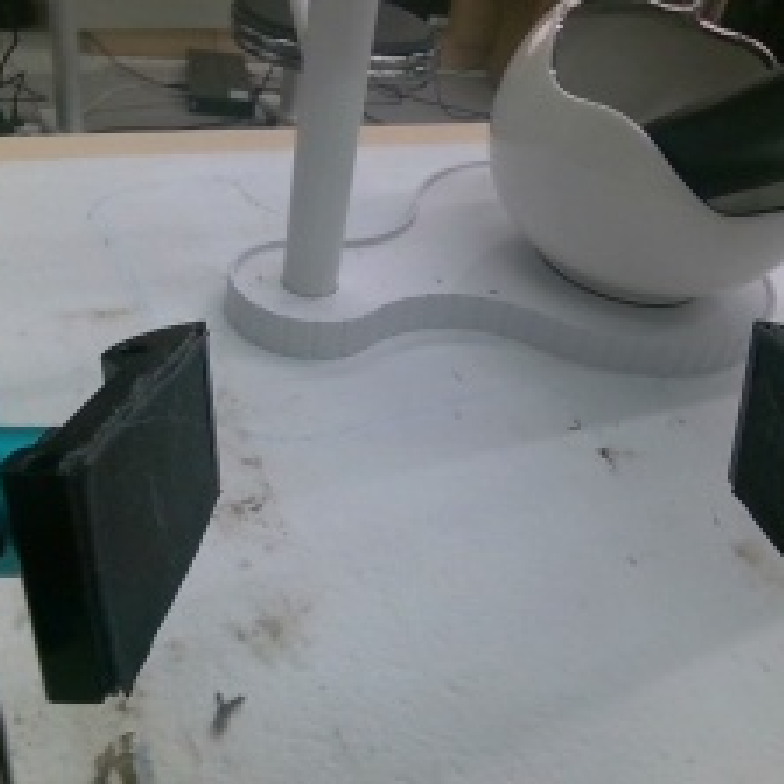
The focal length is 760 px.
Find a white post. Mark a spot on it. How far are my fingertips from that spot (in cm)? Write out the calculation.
Where the fingertips would meet: pixel (474, 414), depth ≈ 11.4 cm
White post: pixel (330, 103), depth ≈ 23.4 cm
Ahead = object depth - fingertip depth = 23.4 - 11.4 = 12.0 cm
Right of the fingertips ≈ -3.4 cm
Down from the fingertips ≈ -8.8 cm
Distance = √(ahead² + right² + down²) = √(12.0² + (-3.4)² + (-8.8)²) = 15.3 cm
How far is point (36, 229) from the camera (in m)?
0.30
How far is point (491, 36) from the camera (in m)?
2.75
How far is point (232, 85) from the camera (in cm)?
218.6
